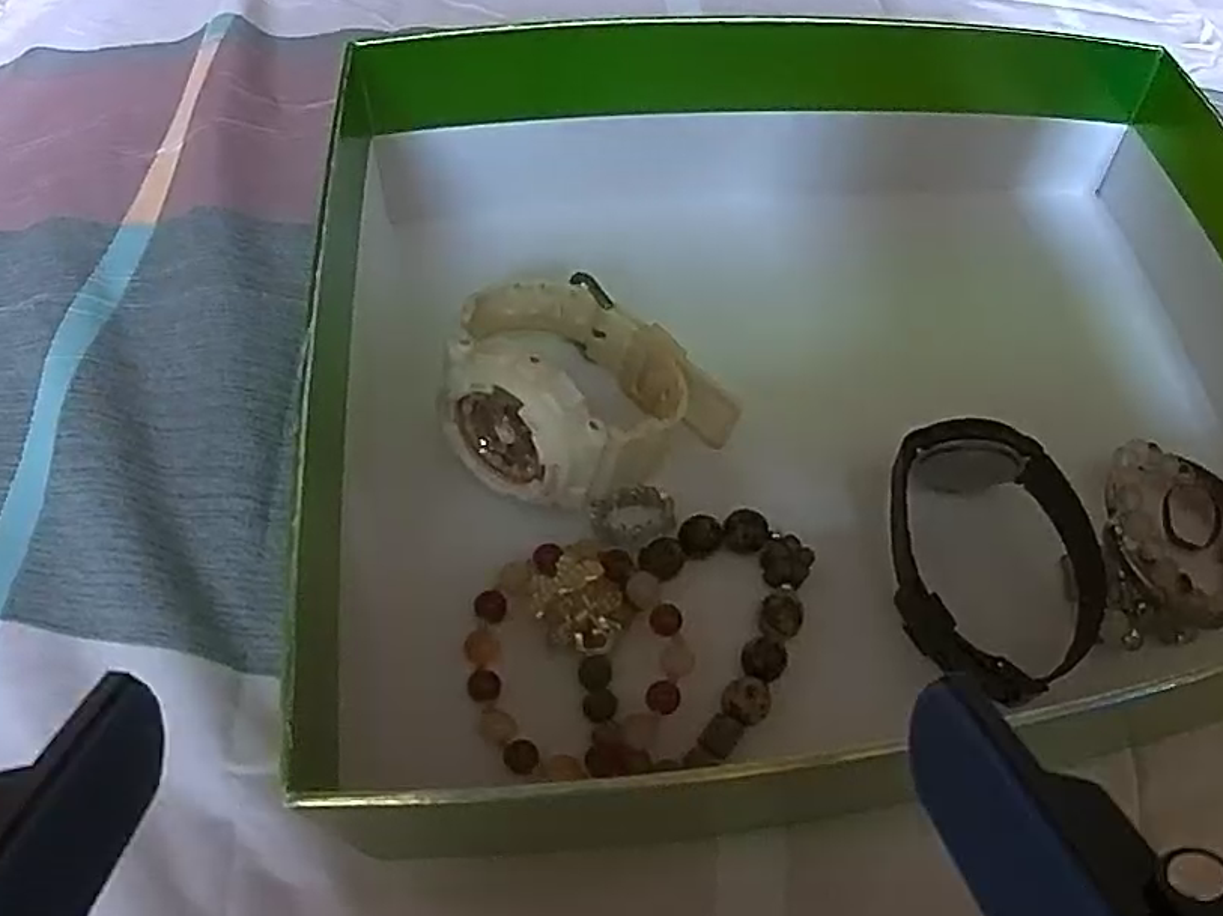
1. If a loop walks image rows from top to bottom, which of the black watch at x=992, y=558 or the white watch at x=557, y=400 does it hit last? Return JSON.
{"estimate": "the black watch"}
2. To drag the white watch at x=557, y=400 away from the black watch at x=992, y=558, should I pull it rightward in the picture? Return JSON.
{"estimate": "no"}
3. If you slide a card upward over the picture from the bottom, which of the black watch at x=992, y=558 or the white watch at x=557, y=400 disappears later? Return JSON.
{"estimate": "the white watch"}
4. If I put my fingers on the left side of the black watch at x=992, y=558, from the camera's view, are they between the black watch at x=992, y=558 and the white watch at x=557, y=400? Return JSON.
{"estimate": "yes"}
